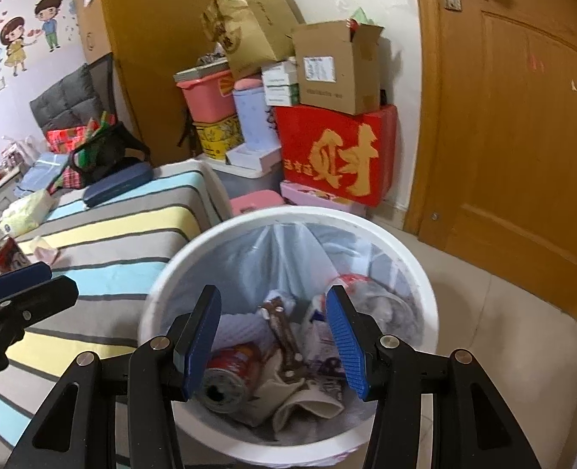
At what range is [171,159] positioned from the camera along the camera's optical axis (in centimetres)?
108.4

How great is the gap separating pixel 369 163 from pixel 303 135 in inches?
9.69

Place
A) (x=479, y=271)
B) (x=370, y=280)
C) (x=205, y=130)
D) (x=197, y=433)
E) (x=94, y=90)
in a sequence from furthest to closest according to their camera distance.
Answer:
(x=205, y=130) → (x=479, y=271) → (x=94, y=90) → (x=370, y=280) → (x=197, y=433)

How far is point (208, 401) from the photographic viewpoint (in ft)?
0.609

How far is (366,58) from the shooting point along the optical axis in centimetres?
55.6

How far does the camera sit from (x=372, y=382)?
6.5 centimetres

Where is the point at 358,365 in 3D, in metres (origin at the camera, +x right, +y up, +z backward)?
(0.023, -0.042, -0.075)

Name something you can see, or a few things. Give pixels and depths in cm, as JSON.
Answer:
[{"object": "bin", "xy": [422, 286], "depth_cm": 18.6}, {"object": "red can", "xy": [228, 375], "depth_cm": 18.8}, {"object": "brown wrapper", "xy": [284, 328], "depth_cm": 26.9}]

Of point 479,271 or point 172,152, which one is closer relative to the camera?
point 479,271

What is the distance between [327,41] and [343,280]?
0.641 m

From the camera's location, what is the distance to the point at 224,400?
0.187m

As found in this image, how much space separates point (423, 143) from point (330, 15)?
52.2 centimetres

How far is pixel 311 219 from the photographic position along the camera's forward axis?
27.6cm

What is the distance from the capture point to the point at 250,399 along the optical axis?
202 mm

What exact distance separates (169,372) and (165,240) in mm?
240

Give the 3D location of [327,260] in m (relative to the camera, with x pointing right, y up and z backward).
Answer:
(0.044, -0.030, -0.294)

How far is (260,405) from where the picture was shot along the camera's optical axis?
206 mm

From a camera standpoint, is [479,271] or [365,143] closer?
[365,143]
